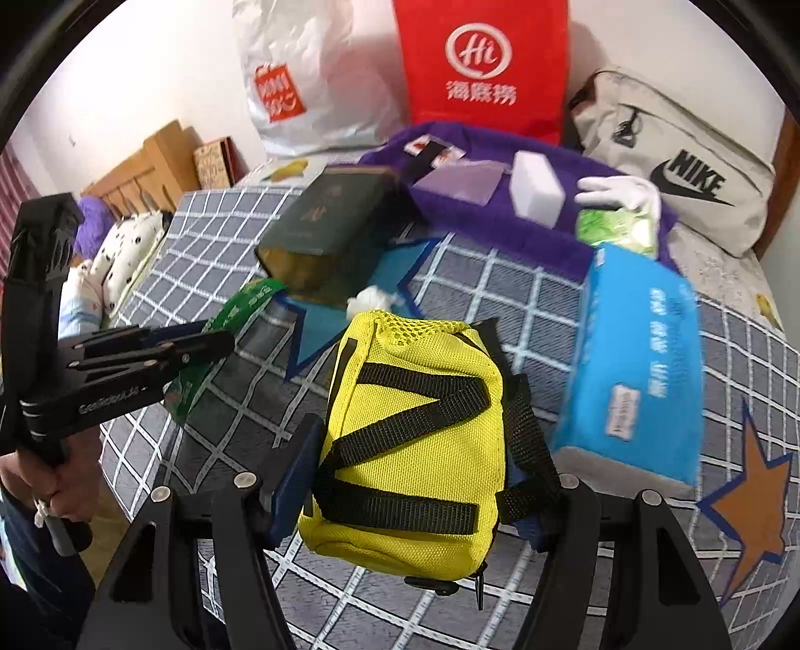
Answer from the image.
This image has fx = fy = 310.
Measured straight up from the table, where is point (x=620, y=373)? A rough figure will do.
About 6 cm.
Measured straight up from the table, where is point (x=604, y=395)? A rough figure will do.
About 6 cm.
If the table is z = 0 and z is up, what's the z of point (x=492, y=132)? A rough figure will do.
About 3 cm.
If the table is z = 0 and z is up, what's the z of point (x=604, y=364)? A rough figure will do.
About 6 cm.
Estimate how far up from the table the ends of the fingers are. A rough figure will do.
About 6 cm.
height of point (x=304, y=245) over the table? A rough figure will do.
About 6 cm.
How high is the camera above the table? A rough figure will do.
About 19 cm.
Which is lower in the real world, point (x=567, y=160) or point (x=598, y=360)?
Point (x=567, y=160).
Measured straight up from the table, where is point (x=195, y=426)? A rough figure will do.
About 0 cm.
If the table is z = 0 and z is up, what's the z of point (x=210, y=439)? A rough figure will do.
About 0 cm.
